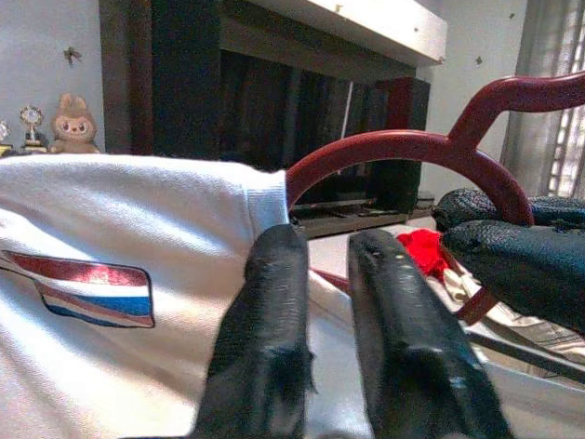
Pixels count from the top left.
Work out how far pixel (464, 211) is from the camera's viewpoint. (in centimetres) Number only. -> 13.2
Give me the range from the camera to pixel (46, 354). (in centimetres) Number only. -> 14.4
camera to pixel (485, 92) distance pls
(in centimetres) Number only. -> 10.6
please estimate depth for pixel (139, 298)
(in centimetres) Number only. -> 12.9
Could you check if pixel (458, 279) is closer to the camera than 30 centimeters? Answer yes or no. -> no
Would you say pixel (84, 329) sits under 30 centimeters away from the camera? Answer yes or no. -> yes
